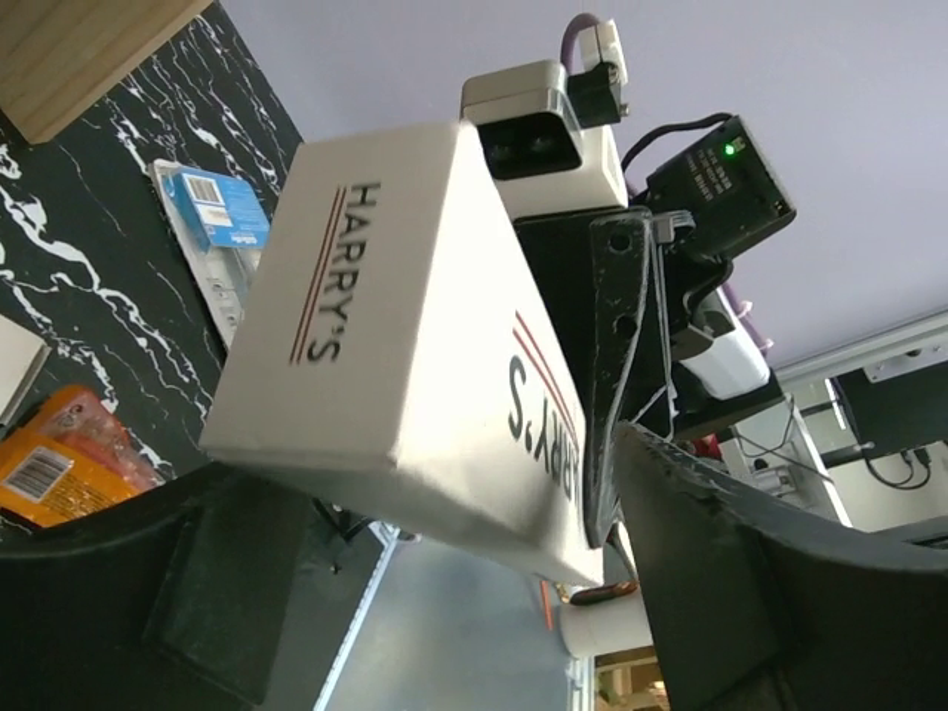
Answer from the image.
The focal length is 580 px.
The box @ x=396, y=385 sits 72 mm from the gripper's fingertips.
